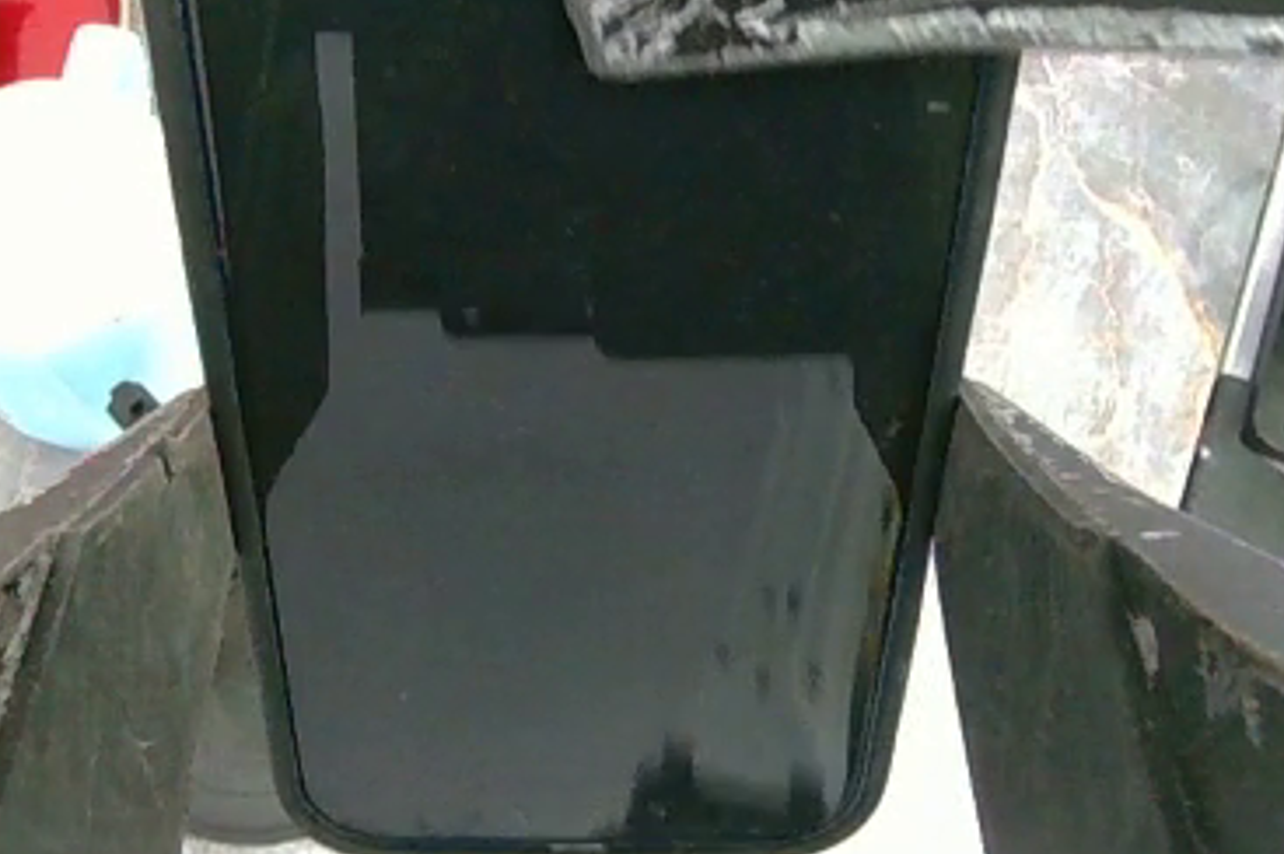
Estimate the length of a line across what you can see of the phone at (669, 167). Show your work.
Physical size ≈ 7.1 cm
Endpoints: (185, 244), (970, 120)
Size in pixels = sqrt((970 - 185)^2 + (244 - 120)^2) = 795 px
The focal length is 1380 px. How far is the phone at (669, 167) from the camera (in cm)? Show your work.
Distance = focal length * physical size / size in pixels = 1380 * 7.1 / 795 = 12.3 cm
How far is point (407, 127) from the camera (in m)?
0.119
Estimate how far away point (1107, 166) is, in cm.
55.3
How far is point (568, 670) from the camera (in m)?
0.152
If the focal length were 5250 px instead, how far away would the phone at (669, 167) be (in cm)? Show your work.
Distance = focal length * physical size / size in pixels = 5250 * 7.1 / 795 = 46.9 cm
